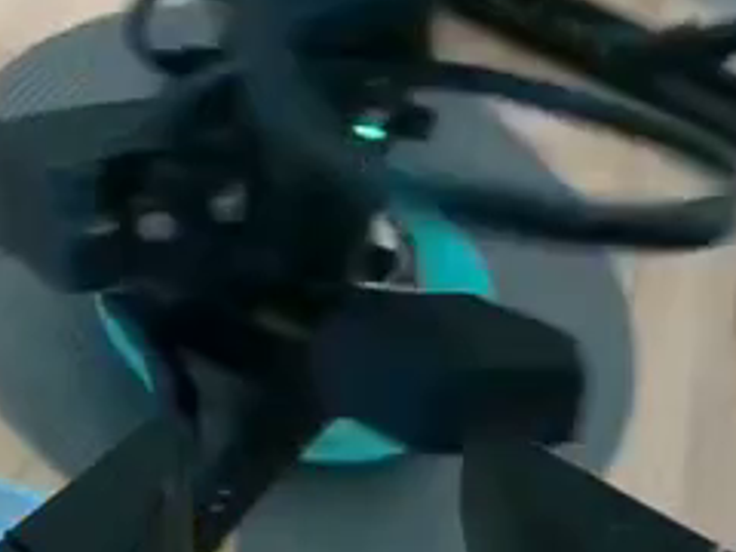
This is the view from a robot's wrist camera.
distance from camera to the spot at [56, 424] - 40.0 cm
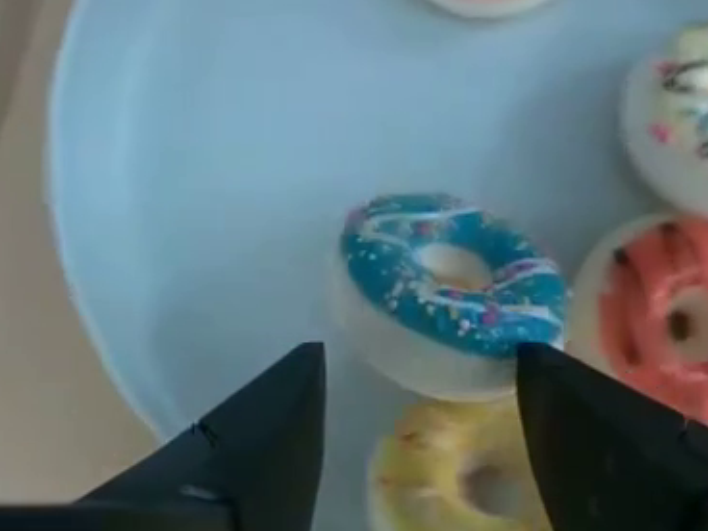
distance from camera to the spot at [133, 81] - 15.8 cm
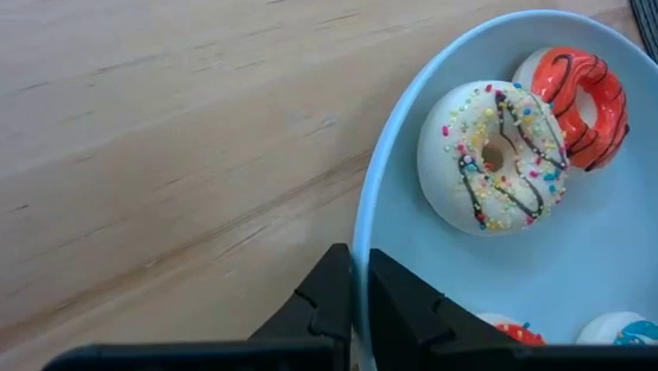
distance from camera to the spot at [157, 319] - 9.7 cm
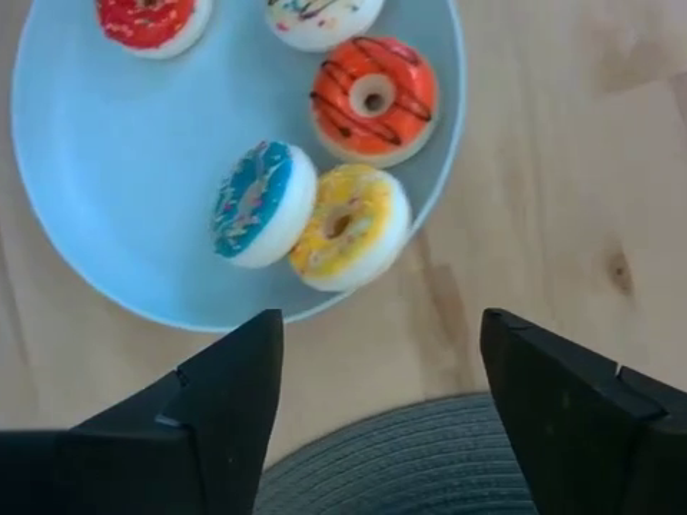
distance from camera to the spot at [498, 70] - 18.3 cm
